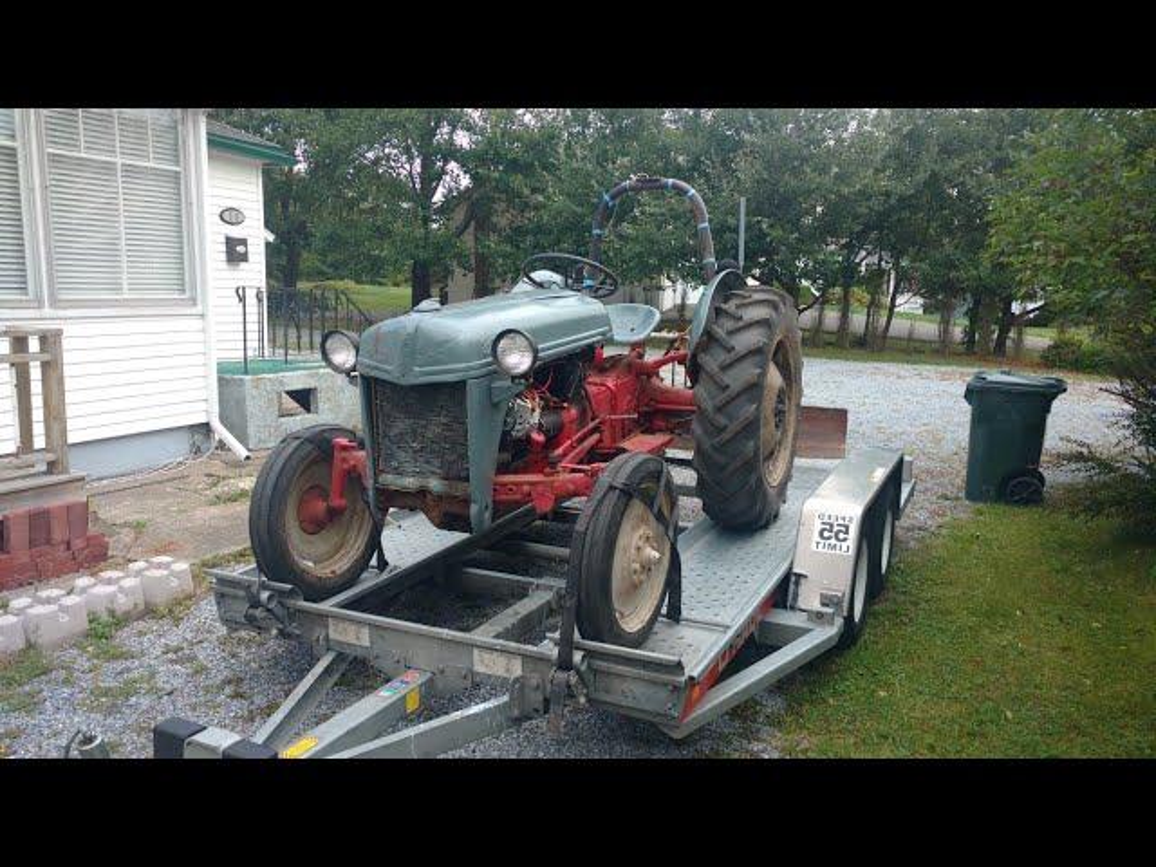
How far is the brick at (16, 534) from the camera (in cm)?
544.1
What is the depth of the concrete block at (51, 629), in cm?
463.3
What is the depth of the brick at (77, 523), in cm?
579.7
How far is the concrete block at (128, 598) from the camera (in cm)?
511.3
